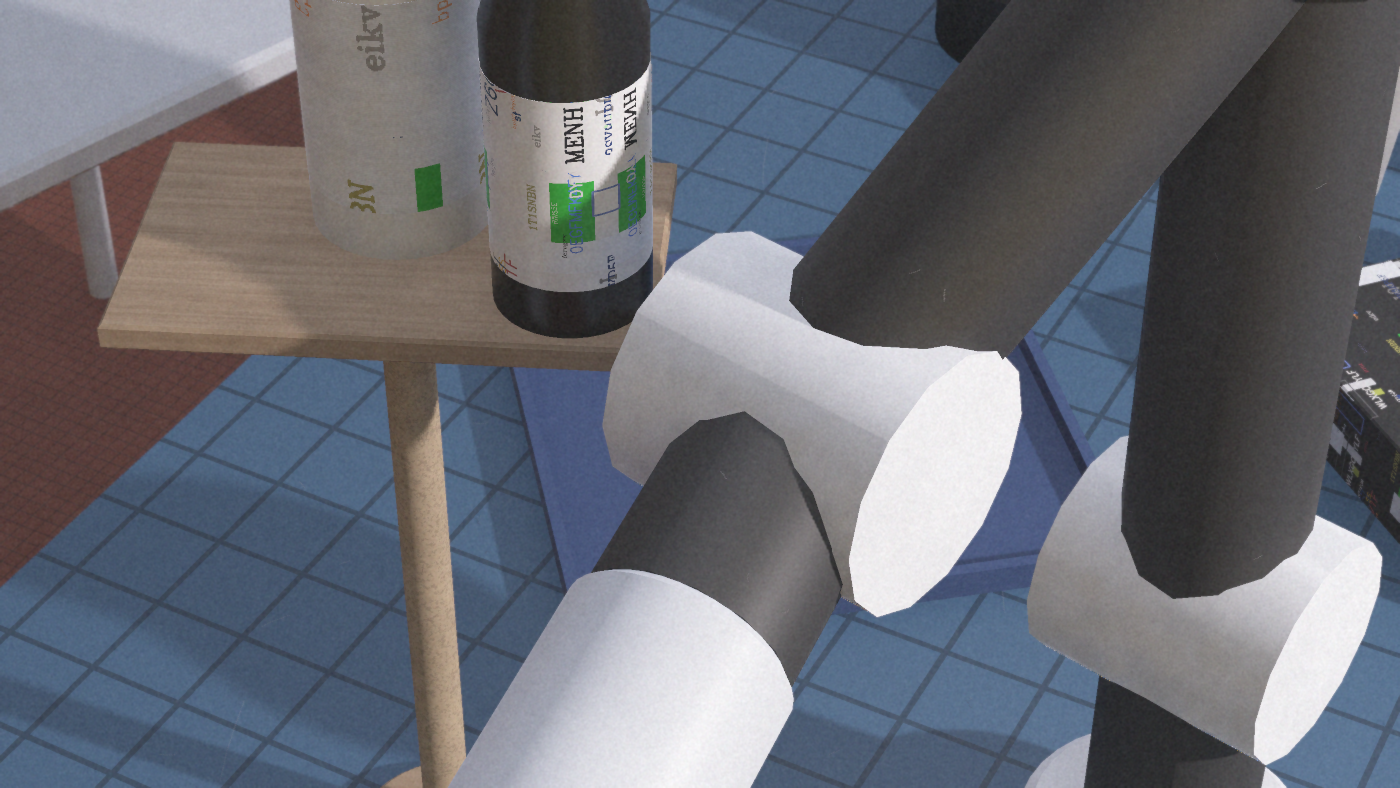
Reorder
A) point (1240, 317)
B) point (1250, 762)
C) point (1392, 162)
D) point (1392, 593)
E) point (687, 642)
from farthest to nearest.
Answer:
point (1392, 162)
point (1392, 593)
point (1250, 762)
point (1240, 317)
point (687, 642)

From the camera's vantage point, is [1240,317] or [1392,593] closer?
[1240,317]

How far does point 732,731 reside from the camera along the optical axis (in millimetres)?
582

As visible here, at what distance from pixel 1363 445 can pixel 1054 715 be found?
174mm

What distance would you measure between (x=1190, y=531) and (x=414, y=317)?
21.8 centimetres

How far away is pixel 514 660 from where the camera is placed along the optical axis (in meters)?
0.934

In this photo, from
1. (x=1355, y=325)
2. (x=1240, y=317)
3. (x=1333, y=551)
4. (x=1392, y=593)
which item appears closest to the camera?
(x=1240, y=317)

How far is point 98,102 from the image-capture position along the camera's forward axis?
6.182 ft

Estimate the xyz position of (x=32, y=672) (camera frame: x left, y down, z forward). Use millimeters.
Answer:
(235, 98, 929)

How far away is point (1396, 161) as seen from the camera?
1.180 meters

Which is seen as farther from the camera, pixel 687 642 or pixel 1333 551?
pixel 1333 551

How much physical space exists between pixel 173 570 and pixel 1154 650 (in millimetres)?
394

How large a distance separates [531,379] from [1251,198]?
456 mm

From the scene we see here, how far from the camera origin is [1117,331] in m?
1.083

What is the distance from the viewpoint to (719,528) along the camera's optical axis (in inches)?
23.63

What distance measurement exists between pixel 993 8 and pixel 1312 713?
0.521m

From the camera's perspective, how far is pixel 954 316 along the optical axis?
2.013 ft

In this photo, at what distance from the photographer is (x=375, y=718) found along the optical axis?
912 mm

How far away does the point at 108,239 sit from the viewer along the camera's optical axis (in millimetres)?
2435

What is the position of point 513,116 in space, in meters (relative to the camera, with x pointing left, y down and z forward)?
(0.045, -0.068, 0.643)

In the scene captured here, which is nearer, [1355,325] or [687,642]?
[687,642]

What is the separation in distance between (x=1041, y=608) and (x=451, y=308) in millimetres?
197

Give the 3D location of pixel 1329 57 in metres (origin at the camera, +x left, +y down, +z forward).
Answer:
(-0.147, -0.079, 0.618)
